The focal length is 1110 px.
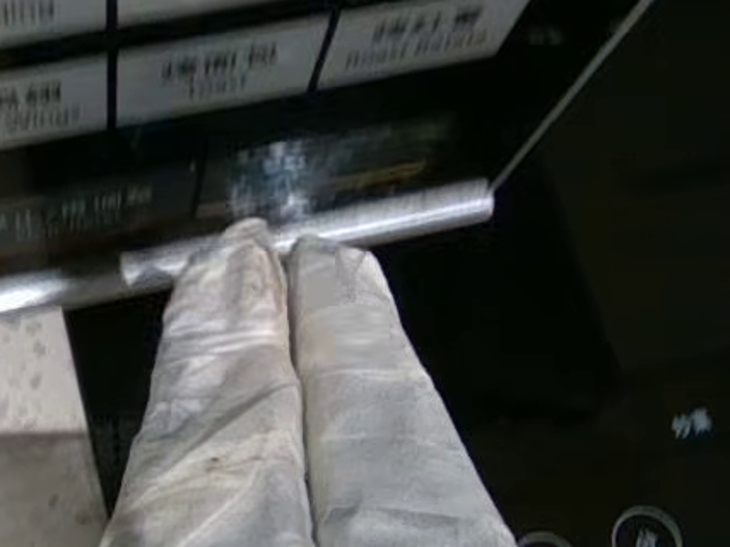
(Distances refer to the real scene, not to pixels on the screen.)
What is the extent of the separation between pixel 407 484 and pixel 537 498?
0.11 m

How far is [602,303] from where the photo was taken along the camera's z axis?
21.7cm

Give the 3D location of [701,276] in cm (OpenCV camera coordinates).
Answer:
(6.2, 0.1, 22.4)

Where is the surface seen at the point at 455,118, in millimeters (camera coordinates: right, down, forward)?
(11, -20, 148)

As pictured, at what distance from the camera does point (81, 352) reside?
7.52 inches

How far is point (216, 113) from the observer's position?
0.13m

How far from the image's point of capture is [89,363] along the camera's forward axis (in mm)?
191

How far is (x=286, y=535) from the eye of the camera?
0.09 meters

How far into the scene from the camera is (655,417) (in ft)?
0.69

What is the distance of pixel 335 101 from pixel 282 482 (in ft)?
0.18

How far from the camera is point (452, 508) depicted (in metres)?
0.09

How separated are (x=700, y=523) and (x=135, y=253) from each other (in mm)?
112

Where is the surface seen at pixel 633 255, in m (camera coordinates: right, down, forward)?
(0.049, -0.003, 0.222)

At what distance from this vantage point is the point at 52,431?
189 mm

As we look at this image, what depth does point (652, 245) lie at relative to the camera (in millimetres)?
224

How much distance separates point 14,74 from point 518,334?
12.6 cm
